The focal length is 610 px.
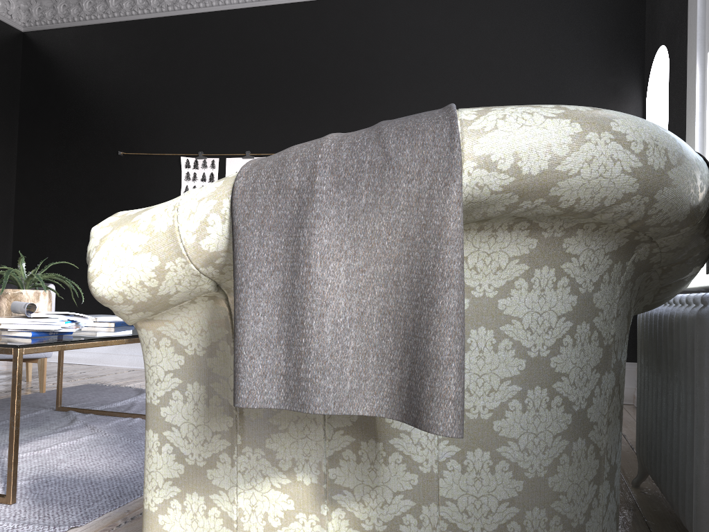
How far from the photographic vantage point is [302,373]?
1001 mm

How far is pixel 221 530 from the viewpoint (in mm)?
1299

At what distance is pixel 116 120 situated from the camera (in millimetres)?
6271

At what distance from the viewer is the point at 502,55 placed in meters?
5.23

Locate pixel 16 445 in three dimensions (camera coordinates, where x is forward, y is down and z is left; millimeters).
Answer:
(2171, 592, 1194)

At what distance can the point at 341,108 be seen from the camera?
5604 mm

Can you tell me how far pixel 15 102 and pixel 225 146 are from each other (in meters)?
2.55

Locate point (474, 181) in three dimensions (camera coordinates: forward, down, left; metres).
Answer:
(1.01, -0.16, -0.20)

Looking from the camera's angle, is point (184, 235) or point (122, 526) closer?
point (184, 235)

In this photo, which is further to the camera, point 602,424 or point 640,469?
point 640,469

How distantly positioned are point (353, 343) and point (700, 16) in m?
2.69

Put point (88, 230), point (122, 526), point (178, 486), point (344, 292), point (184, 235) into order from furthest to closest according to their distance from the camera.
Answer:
point (88, 230) > point (122, 526) > point (178, 486) > point (184, 235) > point (344, 292)

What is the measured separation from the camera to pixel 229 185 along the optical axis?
1.10 m

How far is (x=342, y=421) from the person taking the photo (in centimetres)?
123

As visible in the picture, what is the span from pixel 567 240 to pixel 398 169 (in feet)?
1.31

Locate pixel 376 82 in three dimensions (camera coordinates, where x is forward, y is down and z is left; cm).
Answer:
(553, -177, -20)

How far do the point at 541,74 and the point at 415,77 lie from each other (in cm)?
106

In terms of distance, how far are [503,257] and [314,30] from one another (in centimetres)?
511

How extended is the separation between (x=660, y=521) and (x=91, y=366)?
541cm

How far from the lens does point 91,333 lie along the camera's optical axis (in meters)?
2.84

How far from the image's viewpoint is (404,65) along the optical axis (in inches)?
215

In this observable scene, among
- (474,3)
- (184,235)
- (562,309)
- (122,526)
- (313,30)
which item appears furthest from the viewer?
(313,30)

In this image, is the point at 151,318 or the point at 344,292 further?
the point at 151,318
